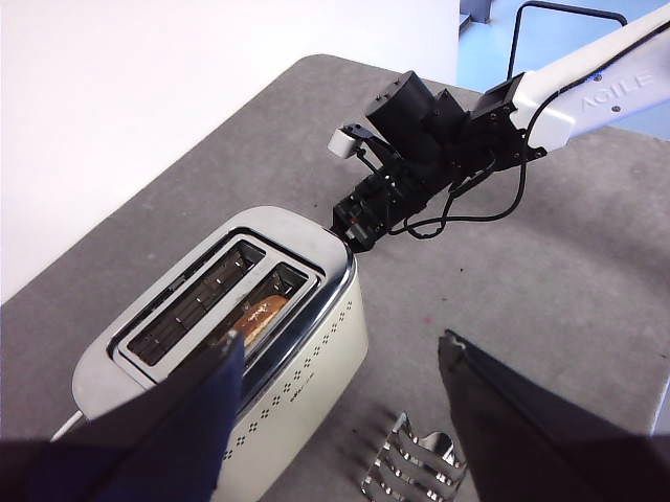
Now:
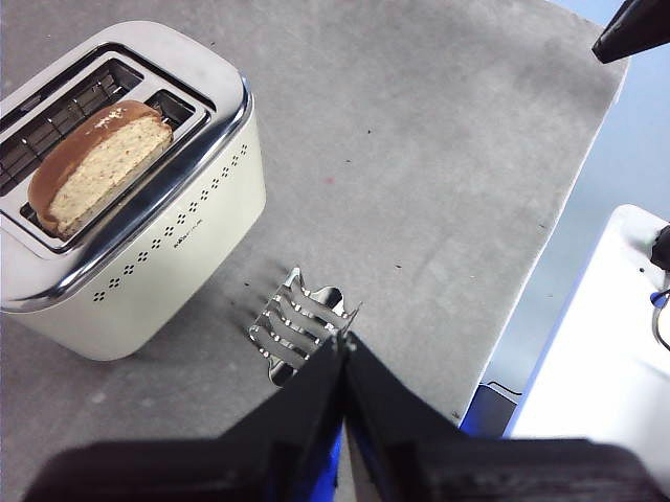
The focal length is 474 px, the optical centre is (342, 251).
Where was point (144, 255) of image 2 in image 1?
[266, 412]
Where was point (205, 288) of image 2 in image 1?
[316, 436]
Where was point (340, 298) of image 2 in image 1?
[450, 444]
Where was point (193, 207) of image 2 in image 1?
[307, 363]
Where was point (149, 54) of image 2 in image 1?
[269, 233]
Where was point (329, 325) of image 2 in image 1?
[440, 475]
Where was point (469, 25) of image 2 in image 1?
[548, 162]
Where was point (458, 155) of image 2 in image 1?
[555, 286]
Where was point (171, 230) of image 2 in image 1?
[288, 386]
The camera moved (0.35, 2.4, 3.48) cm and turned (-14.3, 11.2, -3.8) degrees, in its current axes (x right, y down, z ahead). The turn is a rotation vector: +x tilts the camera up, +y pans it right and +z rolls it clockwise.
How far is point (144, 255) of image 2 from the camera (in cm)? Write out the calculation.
Same point in image 1: (266, 412)
Lens distortion: small
Corrected for the turn = (266, 412) rotated by (14.3, -11.2, 3.8) degrees = (166, 284)
Disparity in y = 284 − 255 = 29 px
Pixels from centre = 284 − 251 = 33 px
Depth = (focal length × move down − pixels from centre × move ahead) / disparity = (474 × 2.4 − 33 × 3.48) / 29 = (1137.6 − 114.84) / 29 = 1022.76 / 29 = 35.3 cm
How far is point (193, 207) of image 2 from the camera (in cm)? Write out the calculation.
Same point in image 1: (307, 363)
Lens distortion: small
Corrected for the turn = (307, 363) rotated by (14.3, -11.2, 3.8) degrees = (209, 238)
Disparity in y = 238 − 207 = 31 px
Pixels from centre = 238 − 251 = -13 px
Depth = (focal length × move down − pixels from centre × move ahead) / disparity = (474 × 2.4 − (-13) × 3.48) / 31 = (1137.6 − (-45.24)) / 31 = 1182.84 / 31 = 38.2 cm
